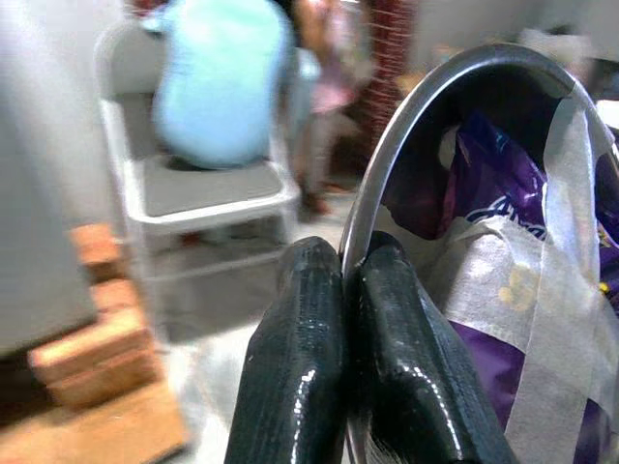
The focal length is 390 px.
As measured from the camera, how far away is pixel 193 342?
3.376 feet

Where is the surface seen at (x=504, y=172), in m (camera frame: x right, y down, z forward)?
(0.066, -0.019, 0.131)

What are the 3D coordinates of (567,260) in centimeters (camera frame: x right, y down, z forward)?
(8.2, 1.0, 12.2)

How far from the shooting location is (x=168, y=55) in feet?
3.065

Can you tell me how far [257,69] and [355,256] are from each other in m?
0.963

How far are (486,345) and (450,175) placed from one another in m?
0.057

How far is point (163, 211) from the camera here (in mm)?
841

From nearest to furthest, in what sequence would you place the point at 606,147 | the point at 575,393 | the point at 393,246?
the point at 393,246 < the point at 575,393 < the point at 606,147

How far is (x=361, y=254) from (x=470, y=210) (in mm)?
66

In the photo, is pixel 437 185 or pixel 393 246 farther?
pixel 437 185

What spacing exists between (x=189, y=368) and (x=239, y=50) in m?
0.790

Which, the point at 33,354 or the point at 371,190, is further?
the point at 33,354

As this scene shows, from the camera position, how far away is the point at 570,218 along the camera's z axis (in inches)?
5.01

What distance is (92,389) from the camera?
0.848 meters

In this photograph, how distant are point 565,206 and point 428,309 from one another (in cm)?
9.2

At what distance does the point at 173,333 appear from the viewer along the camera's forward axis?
105.1cm

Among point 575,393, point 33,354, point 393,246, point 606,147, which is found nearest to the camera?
point 393,246

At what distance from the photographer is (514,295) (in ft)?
0.377

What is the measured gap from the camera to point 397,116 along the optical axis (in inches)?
3.53

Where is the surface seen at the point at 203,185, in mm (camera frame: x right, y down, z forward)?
(-248, -101, 921)

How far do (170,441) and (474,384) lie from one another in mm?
906

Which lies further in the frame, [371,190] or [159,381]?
[159,381]

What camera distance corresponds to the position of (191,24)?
0.909 m
